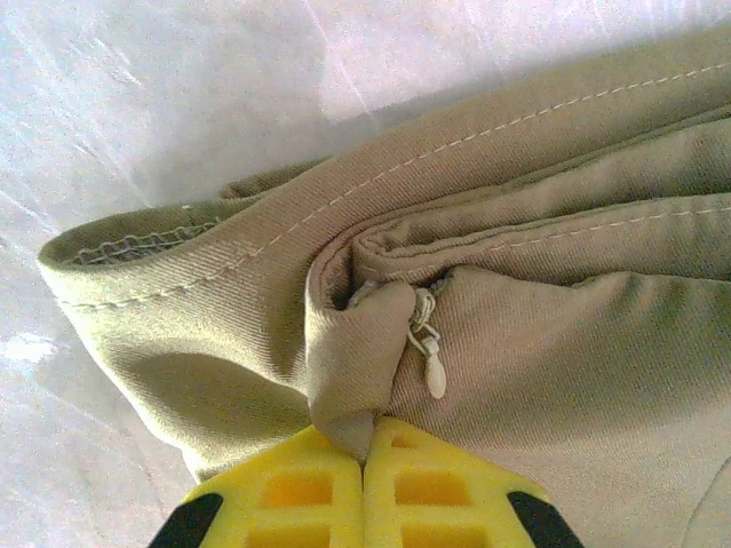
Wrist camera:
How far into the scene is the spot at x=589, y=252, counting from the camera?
9.2 centimetres
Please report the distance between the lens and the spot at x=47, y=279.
6.5 centimetres
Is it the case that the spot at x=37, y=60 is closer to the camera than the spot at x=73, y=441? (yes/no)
Yes
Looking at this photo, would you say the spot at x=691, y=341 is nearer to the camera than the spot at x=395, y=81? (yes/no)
No
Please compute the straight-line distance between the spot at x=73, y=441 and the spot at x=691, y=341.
12.7 centimetres
